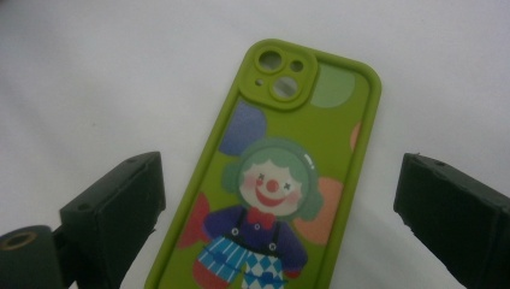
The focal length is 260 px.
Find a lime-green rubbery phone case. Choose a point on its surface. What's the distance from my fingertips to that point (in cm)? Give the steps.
Where the fingertips would meet: pixel (275, 159), depth ≈ 11.2 cm
Lime-green rubbery phone case: pixel (255, 233), depth ≈ 12.4 cm
Forward = object depth - fingertip depth = 12.4 - 11.2 = 1.2 cm
Right of the fingertips ≈ -0.8 cm
Down from the fingertips ≈ 3.6 cm
Distance = √(forward² + right² + down²) = √(1.2² + (-0.8)² + 3.6²) = 3.9 cm
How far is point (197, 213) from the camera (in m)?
0.129
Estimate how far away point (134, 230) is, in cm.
6.8
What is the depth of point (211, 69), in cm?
16.4
